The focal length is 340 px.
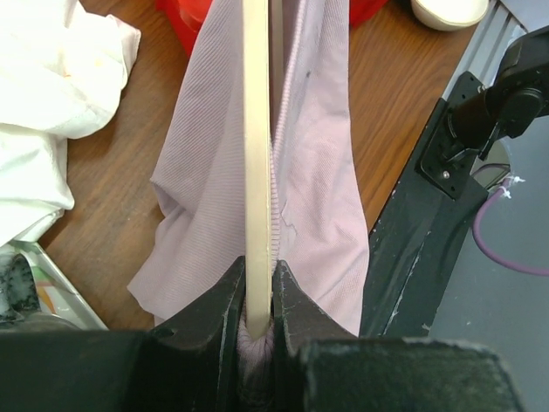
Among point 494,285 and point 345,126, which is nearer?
point 345,126

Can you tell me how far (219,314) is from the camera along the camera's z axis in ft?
0.278

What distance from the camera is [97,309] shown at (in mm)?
264

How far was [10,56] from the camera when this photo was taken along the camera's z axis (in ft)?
0.755

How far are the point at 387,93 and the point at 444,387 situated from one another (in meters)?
0.448

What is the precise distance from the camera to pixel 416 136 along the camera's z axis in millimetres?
431

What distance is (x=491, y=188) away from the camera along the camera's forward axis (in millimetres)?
449

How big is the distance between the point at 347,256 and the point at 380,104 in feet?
0.690

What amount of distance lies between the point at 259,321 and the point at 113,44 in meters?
0.303

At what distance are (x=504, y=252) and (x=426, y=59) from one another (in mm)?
282

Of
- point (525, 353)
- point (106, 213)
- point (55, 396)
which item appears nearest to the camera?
point (55, 396)

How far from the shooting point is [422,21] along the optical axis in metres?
0.468

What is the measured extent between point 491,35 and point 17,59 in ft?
2.089

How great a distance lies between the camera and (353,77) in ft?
1.362

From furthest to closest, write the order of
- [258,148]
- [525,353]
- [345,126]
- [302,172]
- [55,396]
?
[525,353] > [345,126] > [302,172] > [258,148] > [55,396]

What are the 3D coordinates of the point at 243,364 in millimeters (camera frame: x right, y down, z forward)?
(-9, 45, 96)

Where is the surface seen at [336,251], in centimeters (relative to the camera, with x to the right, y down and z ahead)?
(5.8, 4.3, 31.9)

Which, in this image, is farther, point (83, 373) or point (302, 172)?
point (302, 172)

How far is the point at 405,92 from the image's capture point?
44.2cm

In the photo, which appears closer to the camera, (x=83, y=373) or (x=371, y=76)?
(x=83, y=373)

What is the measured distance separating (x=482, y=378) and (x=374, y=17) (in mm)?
513

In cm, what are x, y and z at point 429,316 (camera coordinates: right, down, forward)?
(17.0, 12.1, 36.5)

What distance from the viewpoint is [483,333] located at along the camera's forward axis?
38.5 centimetres
